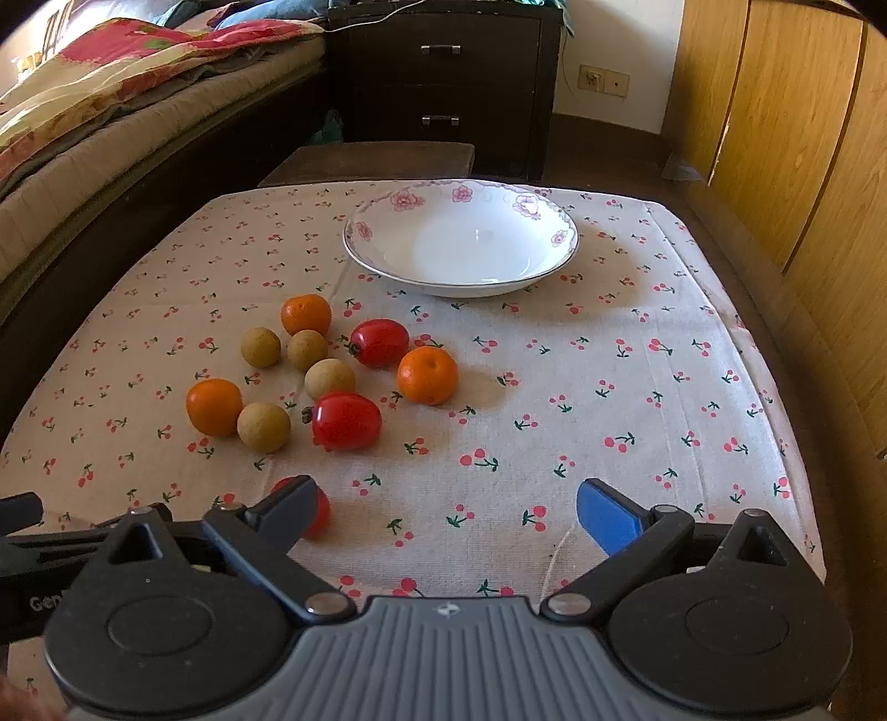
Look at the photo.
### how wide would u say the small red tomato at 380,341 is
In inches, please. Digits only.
1.4

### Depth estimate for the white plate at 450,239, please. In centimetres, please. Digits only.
34.5

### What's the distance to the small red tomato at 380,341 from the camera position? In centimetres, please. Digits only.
24.1

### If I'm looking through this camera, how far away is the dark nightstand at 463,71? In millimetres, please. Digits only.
786

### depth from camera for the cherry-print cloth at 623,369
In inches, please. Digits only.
10.0

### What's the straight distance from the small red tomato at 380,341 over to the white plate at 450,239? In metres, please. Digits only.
0.152

